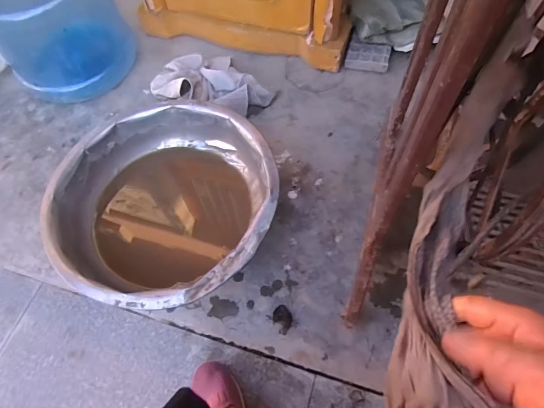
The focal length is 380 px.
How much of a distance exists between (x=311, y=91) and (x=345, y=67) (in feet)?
0.31

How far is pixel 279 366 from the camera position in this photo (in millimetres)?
719

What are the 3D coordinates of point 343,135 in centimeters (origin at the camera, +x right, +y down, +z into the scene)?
(14.3, -13.6, 75.5)

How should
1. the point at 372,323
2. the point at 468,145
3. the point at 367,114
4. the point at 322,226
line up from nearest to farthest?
the point at 468,145, the point at 372,323, the point at 322,226, the point at 367,114

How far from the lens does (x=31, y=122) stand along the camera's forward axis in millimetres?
824

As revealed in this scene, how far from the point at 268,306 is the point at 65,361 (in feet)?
1.45

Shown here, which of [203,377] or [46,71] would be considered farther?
[46,71]

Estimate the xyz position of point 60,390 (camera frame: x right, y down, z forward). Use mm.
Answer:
(-398, 352, 712)

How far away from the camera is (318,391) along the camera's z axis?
2.260 feet

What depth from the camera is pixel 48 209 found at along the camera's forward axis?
1.979ft

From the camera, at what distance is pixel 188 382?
2.309 feet

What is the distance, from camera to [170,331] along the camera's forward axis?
0.75 meters

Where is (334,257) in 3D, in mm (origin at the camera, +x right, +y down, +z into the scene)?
(105, 91, 637)

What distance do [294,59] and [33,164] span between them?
60.6 centimetres

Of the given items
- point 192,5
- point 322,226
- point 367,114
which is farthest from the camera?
point 192,5

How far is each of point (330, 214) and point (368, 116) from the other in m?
0.23

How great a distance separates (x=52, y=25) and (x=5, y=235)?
1.282 feet

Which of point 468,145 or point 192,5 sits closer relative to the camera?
point 468,145

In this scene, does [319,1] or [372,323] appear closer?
[372,323]

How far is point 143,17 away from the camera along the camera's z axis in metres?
0.88

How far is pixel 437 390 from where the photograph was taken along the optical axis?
0.949 feet

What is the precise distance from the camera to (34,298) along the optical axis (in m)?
0.80

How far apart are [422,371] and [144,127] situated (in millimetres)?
593
